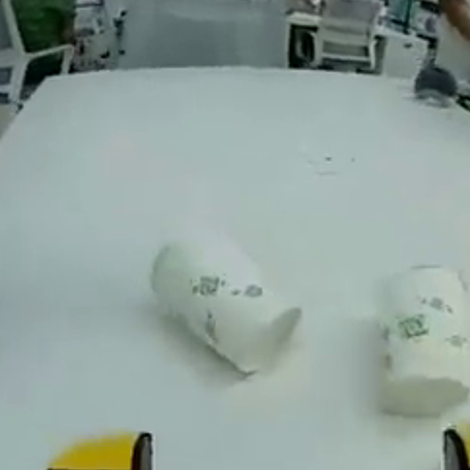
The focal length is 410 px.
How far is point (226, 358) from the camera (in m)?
0.27
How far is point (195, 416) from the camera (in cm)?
23.3
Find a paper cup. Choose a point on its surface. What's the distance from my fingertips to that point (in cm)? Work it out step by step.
Where the fingertips would meet: at (287, 401), depth ~ 12.4 cm
Paper cup: at (204, 282), depth ~ 24.9 cm
Forward = object depth - fingertip depth = 24.9 - 12.4 = 12.5 cm
Right of the fingertips ~ -5.3 cm
Down from the fingertips ~ -2.6 cm
Total distance = sqrt(forward**2 + right**2 + down**2) = sqrt(12.5**2 + (-5.3)**2 + (-2.6)**2) = 13.8 cm
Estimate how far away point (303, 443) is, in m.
0.23
